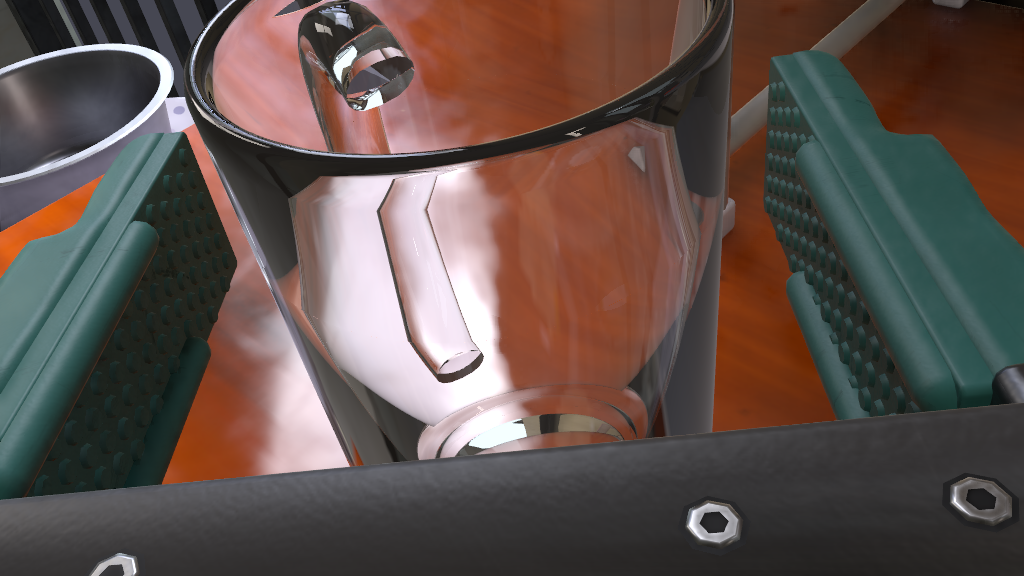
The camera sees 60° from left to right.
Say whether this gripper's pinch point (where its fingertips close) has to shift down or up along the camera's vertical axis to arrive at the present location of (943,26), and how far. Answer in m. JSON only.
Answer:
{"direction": "up", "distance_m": 0.086}

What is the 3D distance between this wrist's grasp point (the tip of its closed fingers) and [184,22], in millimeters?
9240

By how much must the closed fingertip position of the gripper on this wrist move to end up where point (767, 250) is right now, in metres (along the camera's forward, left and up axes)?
(0.126, -0.085, -0.009)

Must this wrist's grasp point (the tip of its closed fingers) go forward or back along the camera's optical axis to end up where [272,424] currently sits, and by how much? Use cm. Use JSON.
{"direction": "forward", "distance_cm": 10.0}

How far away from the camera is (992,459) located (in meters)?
0.062

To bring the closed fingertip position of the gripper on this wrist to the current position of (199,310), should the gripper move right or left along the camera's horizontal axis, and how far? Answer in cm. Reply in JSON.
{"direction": "left", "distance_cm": 4.6}

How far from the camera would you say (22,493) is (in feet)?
0.301

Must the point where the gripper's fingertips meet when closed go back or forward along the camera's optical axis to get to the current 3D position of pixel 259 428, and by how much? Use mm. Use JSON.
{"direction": "forward", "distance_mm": 100}

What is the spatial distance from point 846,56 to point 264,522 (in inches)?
13.62

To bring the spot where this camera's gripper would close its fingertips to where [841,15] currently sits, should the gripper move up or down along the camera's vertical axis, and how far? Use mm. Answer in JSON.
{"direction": "up", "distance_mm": 96}

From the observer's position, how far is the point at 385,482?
0.068 meters

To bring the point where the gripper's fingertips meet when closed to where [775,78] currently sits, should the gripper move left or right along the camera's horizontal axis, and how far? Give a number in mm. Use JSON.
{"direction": "right", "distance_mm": 46}

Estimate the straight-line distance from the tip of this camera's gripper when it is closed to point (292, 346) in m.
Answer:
0.143

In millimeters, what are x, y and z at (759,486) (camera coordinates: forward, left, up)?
(63, -18, -14)

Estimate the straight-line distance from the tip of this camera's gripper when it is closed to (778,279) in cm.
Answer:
14.5

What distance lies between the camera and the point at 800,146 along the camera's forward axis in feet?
0.409

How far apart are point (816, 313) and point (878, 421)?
0.199ft

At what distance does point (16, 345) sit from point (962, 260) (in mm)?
107

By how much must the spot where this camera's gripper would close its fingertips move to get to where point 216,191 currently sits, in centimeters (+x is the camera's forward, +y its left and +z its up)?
(19.4, 11.0, 1.7)

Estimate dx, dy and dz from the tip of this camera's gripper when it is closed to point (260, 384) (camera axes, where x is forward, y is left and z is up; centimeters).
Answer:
(11.2, 7.0, -4.9)
